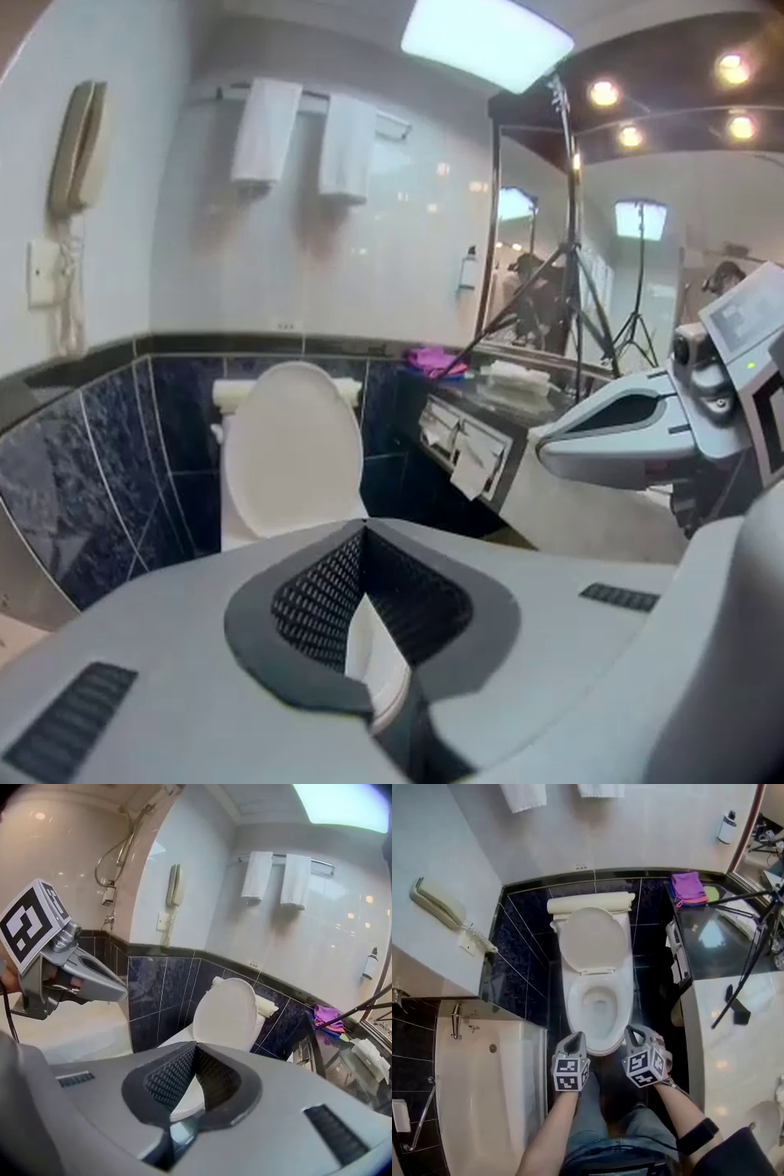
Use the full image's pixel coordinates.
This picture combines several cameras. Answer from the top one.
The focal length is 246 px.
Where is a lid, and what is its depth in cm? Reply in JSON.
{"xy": [292, 453], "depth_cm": 60.6}
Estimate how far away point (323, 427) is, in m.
0.63
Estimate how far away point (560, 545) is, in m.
0.35
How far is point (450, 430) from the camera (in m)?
0.66
